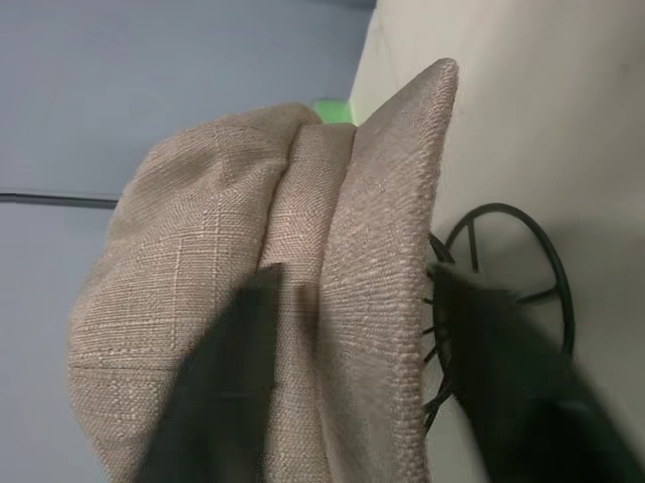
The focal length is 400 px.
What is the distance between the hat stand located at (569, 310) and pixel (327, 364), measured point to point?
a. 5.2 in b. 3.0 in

a.

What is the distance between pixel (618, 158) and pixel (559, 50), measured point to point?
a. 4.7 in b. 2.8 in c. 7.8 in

b.

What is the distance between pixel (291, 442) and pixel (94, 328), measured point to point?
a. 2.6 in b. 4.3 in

a.

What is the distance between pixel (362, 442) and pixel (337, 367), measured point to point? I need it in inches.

0.7 in

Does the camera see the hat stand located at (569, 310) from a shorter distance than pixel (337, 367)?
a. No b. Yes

a.

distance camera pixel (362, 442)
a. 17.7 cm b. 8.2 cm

b.

